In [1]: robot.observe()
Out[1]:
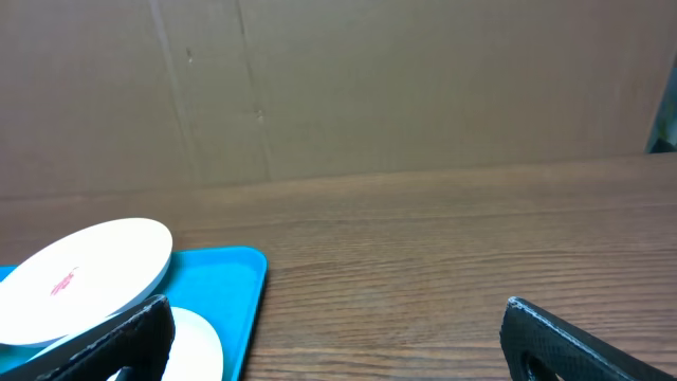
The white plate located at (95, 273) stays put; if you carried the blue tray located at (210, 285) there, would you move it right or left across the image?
Left
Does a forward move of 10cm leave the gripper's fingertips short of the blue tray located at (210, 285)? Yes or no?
Yes
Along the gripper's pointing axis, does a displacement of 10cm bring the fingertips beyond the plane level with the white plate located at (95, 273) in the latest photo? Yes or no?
No
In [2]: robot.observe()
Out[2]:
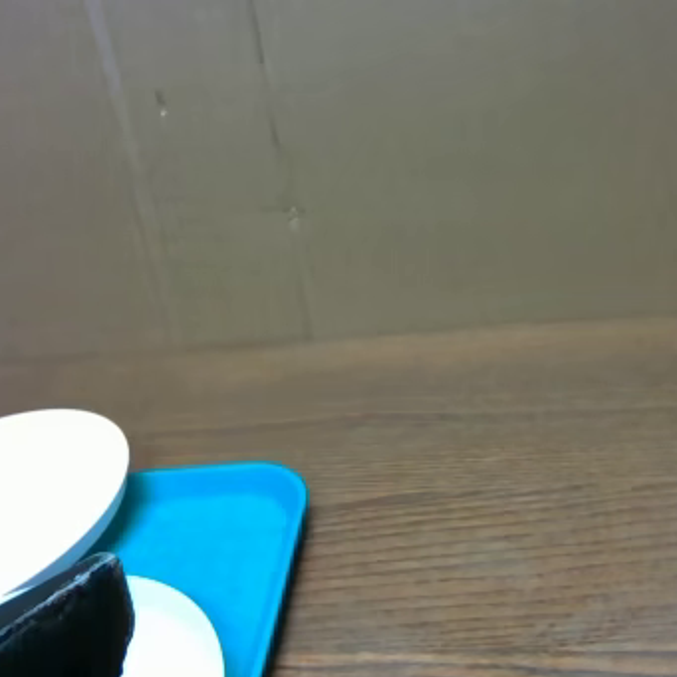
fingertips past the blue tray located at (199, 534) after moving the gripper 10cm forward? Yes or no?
No
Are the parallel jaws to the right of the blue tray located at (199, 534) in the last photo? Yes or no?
Yes
